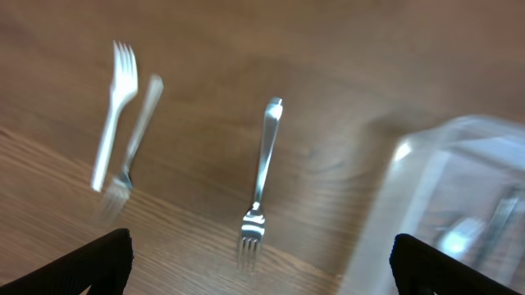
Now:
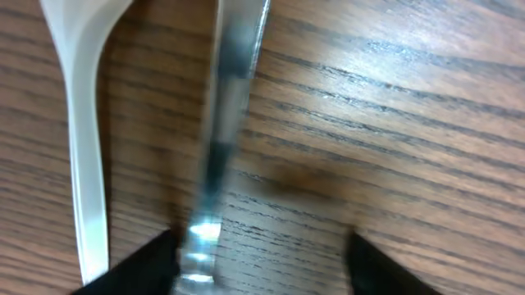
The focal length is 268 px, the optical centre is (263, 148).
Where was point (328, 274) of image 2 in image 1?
[174, 179]
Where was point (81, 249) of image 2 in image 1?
[97, 164]
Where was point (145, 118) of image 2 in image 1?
[128, 123]
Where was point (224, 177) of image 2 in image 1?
[146, 141]
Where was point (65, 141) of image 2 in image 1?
[105, 128]
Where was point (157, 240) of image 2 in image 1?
on the gripper
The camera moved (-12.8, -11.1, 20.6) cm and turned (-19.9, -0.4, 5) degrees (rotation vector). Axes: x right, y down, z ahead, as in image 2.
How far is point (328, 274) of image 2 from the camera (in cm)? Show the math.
In image 1: (174, 179)
Lens distortion: small
With the camera's turn undone = (174, 179) rotated by (19.9, 0.4, -5) degrees = (174, 93)
Shift in y = 93 − 274 = -181 px
Pixels from centre = 93 − 148 = -55 px
Depth = (focal length × move down − pixels from centre × move ahead) / shift = (268 × (-11.1) − (-55) × 20.6) / (-181) = (-2974.8 − (-1133)) / (-181) = -1841.8 / (-181) = 10.2 cm
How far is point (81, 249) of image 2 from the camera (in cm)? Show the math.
In image 1: (97, 164)
Lens distortion: small
With the camera's turn undone = (97, 164) rotated by (19.9, 0.4, -5) degrees = (92, 84)
Shift in y = 84 − 249 = -165 px
Pixels from centre = 84 − 148 = -64 px
Depth = (focal length × move down − pixels from centre × move ahead) / shift = (268 × (-11.1) − (-64) × 20.6) / (-165) = (-2974.8 − (-1318.4)) / (-165) = -1656.4 / (-165) = 10.0 cm
